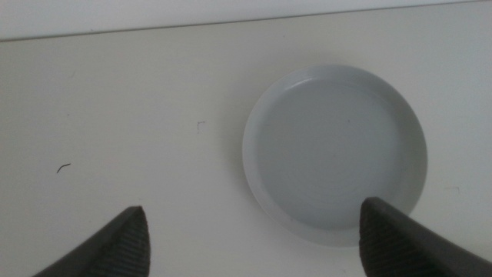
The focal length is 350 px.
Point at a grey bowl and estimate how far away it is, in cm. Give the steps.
Pixel: (336, 152)
Edge pixels: (256, 200), (409, 107)
Apparent size = sqrt((409 - 256)^2 + (200 - 107)^2) = 179 px
Actual size ≈ 19.6 cm
Depth = focal length * actual size / apparent size = 350 * 19.6 / 179 = 38.3 cm
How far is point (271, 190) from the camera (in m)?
0.36
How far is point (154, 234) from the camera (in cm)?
34.8
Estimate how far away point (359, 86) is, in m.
0.40
